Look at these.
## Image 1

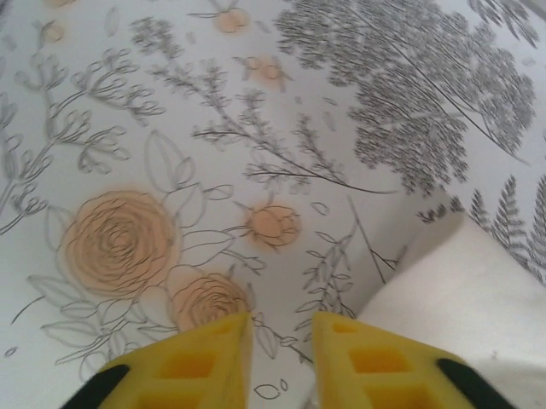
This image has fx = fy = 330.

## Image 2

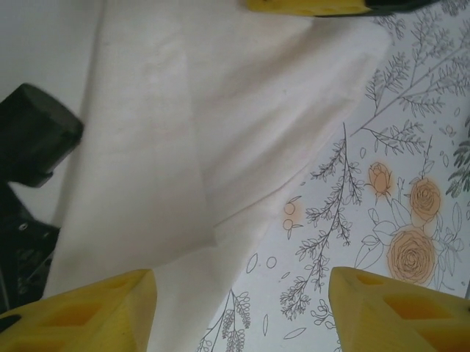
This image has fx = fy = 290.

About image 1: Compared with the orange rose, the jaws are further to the right in the image.
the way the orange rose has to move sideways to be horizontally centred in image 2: left.
